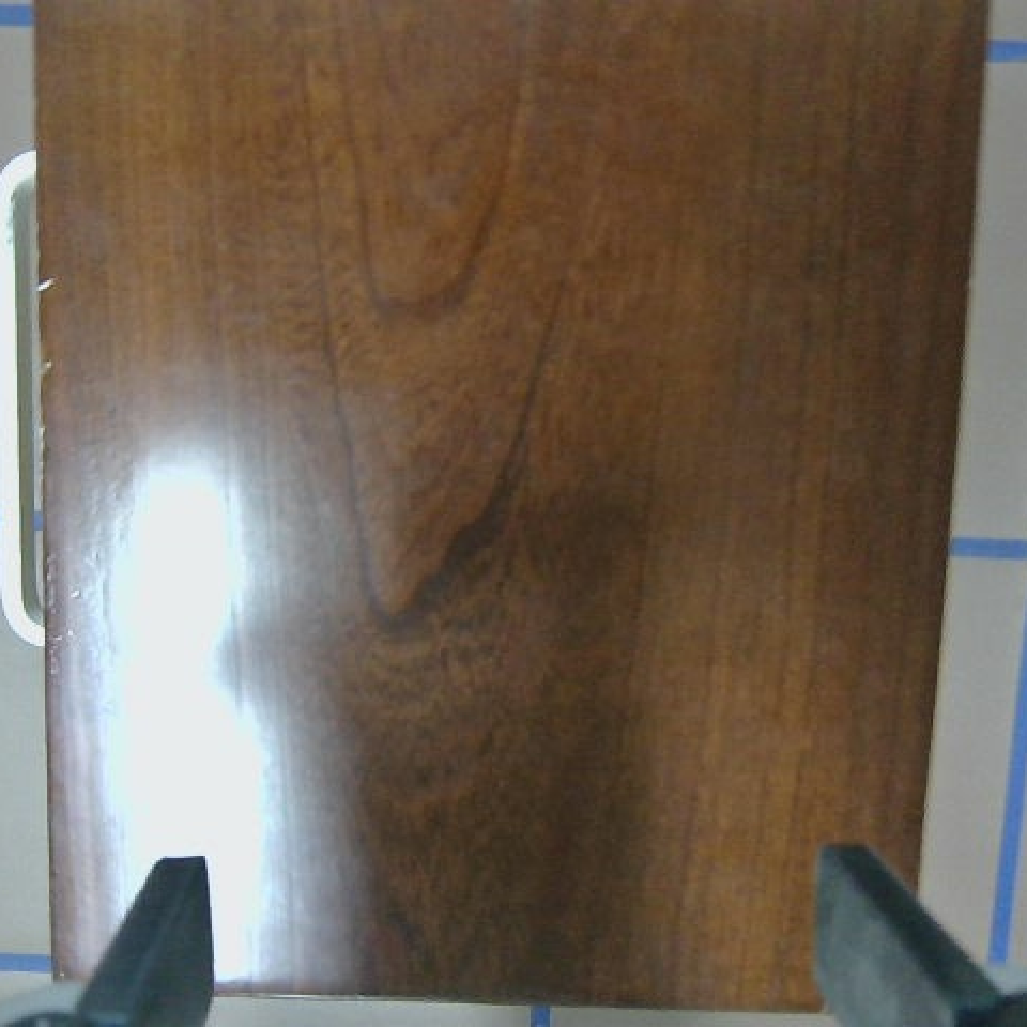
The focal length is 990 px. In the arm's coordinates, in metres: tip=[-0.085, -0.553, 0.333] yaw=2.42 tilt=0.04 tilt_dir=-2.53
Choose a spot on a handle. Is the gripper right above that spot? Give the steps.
Handle: pixel (11, 202)
Where the gripper would land: (472, 680)
Offset right in the image ≈ -0.146 m
Offset up in the image ≈ 0.151 m
Image right, in the arm's axes = (cos(yaw), sin(yaw)) = (cos(2.42), sin(2.42)) = (-0.751, 0.661)
Image up, in the arm's axes = (-sin(yaw), cos(yaw)) = (-0.661, -0.751)
Move = offset right × image right + offset up × image up = -0.146 × (-0.751, 0.661) + 0.151 × (-0.661, -0.751) = (0.010, -0.210) m
Goal = tip + move = (-0.085, -0.553) + (0.010, -0.210) = (-0.075, -0.763) m
Length of the move = √(0.010² + (-0.210)²) = 0.210 m
Lined up (within 0.02 m)? 0.210 ≥ 0.02, so no
